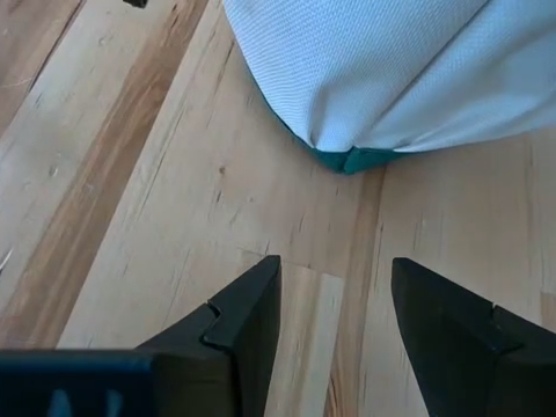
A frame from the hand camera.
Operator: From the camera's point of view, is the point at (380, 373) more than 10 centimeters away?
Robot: yes
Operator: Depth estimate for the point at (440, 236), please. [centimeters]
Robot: 16.3 centimeters
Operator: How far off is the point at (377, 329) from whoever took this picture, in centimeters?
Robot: 14.3 centimeters
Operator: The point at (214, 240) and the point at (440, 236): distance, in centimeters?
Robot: 9.8 centimeters
